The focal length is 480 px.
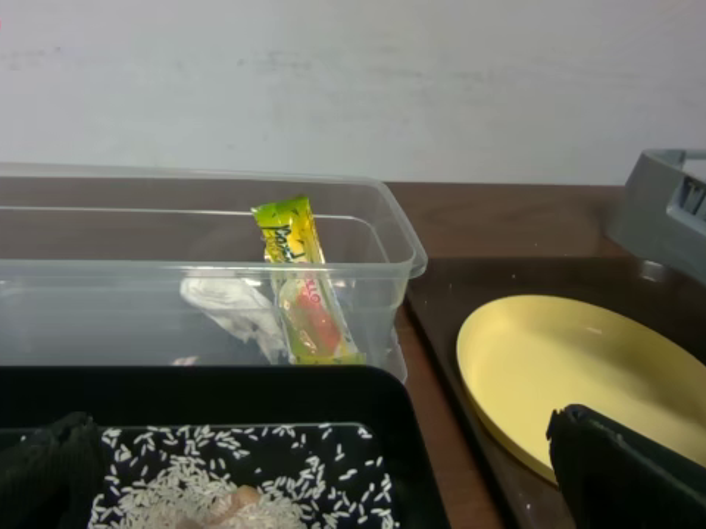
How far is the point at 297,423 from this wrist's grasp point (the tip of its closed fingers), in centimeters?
20.6

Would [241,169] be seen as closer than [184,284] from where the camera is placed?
No

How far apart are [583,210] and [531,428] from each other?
0.415m

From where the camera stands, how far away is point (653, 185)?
0.528 metres

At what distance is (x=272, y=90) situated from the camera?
1.790 feet

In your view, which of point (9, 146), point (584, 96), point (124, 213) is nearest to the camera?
point (124, 213)

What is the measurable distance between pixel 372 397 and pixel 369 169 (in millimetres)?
397

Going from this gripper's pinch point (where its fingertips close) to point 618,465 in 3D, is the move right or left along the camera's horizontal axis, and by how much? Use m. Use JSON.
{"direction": "right", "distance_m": 0.047}

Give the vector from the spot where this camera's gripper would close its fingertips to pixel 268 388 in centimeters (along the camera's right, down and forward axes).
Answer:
(-4.3, 3.9, 18.1)

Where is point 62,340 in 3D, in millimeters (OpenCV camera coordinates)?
(-163, 42, 256)

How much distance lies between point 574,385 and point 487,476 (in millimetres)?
112

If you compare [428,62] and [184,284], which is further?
[428,62]

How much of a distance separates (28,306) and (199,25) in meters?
0.373

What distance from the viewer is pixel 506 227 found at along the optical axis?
0.571 m

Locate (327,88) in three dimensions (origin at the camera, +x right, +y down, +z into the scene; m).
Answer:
(-0.031, -0.206, 0.559)

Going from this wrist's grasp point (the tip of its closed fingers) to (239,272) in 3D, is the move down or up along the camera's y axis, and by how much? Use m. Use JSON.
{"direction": "up", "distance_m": 0.030}

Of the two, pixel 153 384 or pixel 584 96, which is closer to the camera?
pixel 153 384

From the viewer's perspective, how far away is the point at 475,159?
2.143 ft

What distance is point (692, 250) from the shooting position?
49.0cm

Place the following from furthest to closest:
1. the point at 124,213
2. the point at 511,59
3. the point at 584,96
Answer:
the point at 584,96, the point at 511,59, the point at 124,213

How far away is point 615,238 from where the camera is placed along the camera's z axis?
0.576m

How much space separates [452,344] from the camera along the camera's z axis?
37.5cm

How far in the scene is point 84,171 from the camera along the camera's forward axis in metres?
0.333

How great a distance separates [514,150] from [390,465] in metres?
0.511

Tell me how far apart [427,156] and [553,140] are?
0.590ft

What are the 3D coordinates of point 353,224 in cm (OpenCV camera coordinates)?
(0.0, -3.2, 37.7)

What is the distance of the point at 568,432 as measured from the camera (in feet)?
0.291
